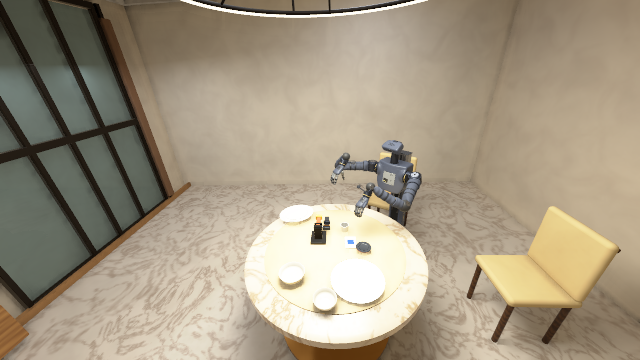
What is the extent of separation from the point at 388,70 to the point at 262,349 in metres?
3.779

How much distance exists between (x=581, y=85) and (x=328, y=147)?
3.080 m

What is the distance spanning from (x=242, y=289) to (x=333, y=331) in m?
1.484

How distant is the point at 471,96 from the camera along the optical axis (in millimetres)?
3605

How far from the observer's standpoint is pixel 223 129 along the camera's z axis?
159.72 inches

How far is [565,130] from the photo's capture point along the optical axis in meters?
2.467

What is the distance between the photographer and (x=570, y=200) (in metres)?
2.427

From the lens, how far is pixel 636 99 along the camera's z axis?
1.883 metres

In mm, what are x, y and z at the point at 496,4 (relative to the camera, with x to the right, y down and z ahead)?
(2378, -2365, 3087)

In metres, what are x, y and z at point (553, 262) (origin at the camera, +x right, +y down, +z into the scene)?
(1.727, 0.610, 1.695)

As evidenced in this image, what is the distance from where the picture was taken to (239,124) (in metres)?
4.002

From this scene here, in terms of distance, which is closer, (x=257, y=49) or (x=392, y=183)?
(x=392, y=183)

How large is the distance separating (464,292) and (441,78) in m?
2.985

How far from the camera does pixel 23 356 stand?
1.874m

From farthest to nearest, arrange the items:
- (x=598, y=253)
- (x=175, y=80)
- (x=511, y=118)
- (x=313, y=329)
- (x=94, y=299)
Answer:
1. (x=175, y=80)
2. (x=511, y=118)
3. (x=94, y=299)
4. (x=598, y=253)
5. (x=313, y=329)

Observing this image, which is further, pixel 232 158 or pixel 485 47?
pixel 232 158

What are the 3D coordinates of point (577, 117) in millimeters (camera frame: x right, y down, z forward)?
(2633, -639, 2343)

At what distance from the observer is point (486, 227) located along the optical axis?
3052mm

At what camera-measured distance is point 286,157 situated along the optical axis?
4227 mm

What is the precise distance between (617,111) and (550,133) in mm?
633

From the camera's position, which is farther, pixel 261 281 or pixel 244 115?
pixel 244 115

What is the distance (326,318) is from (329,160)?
315.5 cm

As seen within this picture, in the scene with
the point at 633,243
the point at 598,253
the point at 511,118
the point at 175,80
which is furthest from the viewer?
the point at 175,80
